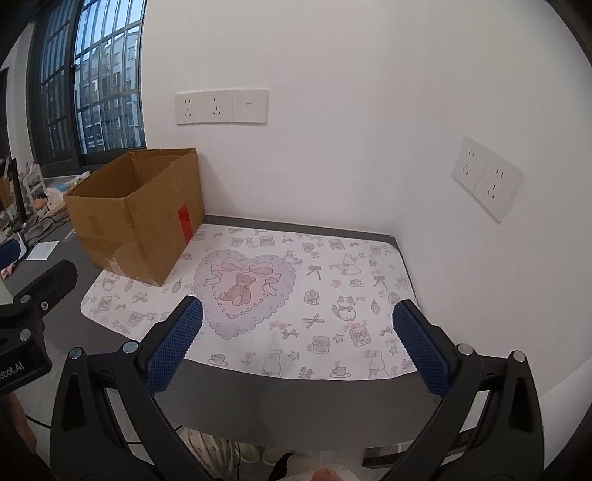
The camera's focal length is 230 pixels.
* **nearer of the spot at (133, 281) and the spot at (363, 250):** The spot at (133, 281).
* **further back: the spot at (447, 145) or the spot at (142, 184):** The spot at (142, 184).
* **nearer to lens (the spot at (325, 120) / the spot at (312, 414)):** The spot at (312, 414).
* **depth at the spot at (230, 170):** 59.0 cm.
